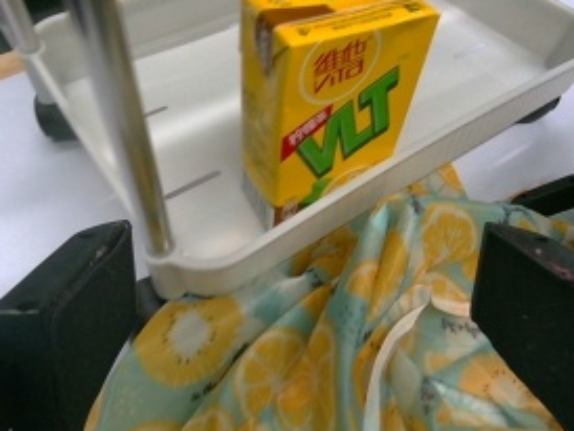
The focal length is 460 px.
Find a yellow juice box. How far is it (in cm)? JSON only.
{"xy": [338, 32], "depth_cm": 15.6}
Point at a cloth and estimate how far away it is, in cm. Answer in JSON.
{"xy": [329, 371], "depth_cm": 18.1}
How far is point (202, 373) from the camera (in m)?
0.192
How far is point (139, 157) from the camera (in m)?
0.144
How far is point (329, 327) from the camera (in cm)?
18.4
